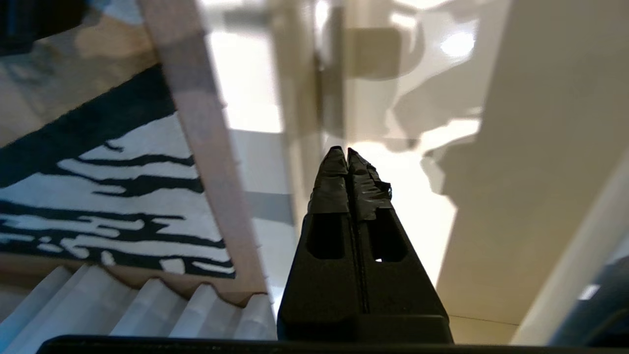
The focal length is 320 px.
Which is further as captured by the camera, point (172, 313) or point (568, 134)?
point (172, 313)

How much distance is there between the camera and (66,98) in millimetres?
617

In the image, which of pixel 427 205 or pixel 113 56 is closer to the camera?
pixel 427 205

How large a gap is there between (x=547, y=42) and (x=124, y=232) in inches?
37.27

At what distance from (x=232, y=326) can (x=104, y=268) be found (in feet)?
1.42

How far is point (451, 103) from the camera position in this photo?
201 mm

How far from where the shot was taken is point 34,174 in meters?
0.77

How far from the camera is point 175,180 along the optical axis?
27.48 inches

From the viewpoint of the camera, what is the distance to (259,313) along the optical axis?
0.86m

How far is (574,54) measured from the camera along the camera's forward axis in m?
0.17

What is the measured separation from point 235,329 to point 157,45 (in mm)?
773

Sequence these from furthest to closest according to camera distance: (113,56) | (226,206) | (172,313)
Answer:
(172,313) > (226,206) > (113,56)

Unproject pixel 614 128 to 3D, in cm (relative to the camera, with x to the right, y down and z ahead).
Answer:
(17.6, -2.9, 18.4)

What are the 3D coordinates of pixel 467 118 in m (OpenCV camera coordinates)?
(0.099, -0.039, 0.204)

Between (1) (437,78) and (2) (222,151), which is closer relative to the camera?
(1) (437,78)

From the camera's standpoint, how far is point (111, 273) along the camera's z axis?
978mm

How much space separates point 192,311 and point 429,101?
89.4 cm

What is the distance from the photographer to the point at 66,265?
1.00 metres

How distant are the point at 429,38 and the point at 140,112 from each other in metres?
0.59

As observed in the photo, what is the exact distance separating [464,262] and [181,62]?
1.703 ft

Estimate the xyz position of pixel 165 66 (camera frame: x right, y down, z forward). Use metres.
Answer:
(-0.258, -0.193, 0.545)

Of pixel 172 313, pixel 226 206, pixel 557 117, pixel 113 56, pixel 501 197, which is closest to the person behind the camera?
pixel 557 117

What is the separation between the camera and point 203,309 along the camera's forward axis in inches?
35.13
